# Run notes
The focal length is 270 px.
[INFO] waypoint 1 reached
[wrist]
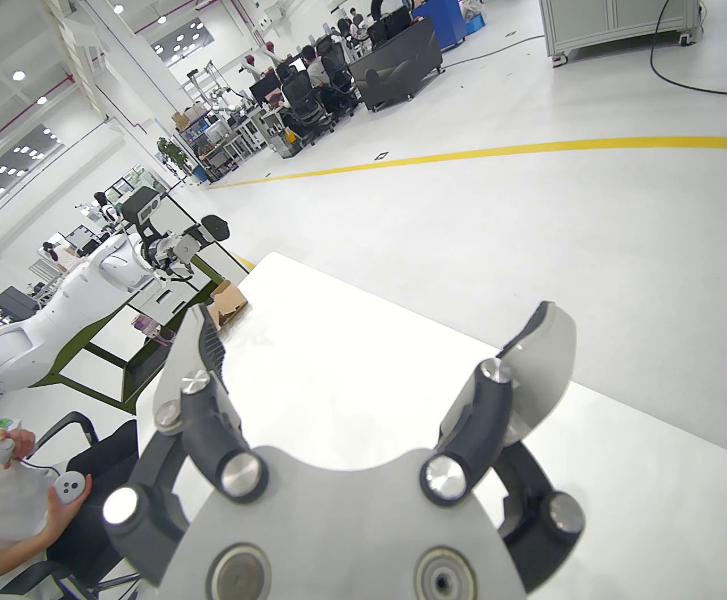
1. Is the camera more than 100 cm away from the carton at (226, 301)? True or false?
false
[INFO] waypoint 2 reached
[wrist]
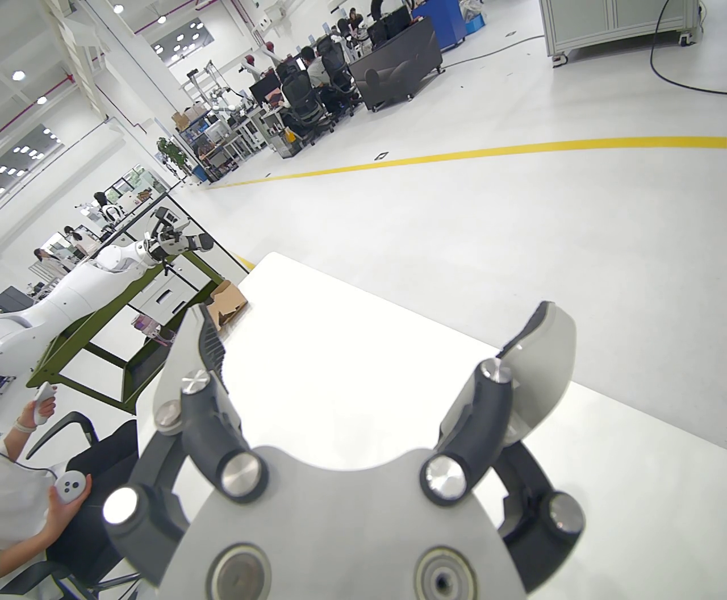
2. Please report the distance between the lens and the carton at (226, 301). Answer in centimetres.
76.3
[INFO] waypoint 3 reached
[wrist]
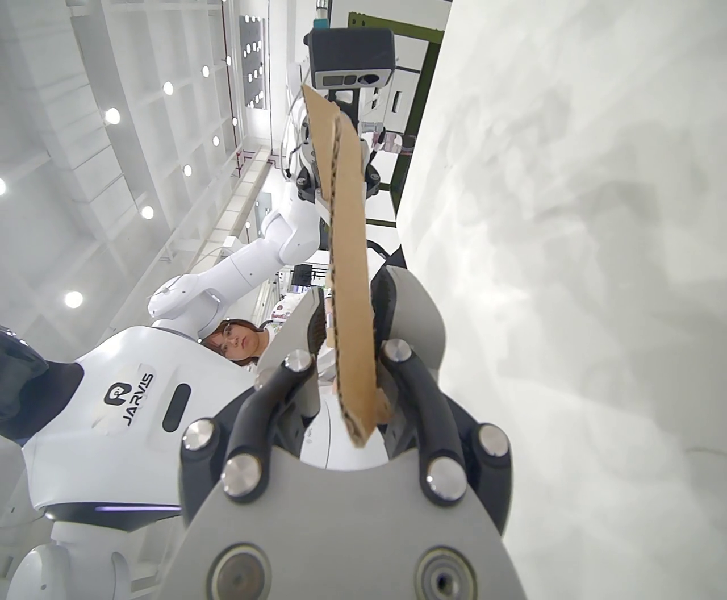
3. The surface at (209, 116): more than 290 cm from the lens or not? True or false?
true
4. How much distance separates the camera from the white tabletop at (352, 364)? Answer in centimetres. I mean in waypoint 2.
45.3
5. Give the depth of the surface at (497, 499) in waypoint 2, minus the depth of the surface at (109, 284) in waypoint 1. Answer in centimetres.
-29.4
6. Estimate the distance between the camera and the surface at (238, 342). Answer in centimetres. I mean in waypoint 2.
65.1
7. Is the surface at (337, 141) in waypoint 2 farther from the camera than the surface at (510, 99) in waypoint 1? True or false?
true
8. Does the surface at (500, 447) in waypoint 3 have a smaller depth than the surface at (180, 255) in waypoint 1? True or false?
true
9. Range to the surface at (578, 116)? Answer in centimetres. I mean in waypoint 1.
160.6
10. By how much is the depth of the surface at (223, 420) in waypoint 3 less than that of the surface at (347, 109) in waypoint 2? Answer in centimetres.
414.2
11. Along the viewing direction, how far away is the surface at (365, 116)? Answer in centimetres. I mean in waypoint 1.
385.9
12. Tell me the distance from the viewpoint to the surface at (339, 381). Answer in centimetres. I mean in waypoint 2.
44.5
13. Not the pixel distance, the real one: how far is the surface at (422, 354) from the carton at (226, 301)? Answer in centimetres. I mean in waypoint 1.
57.6
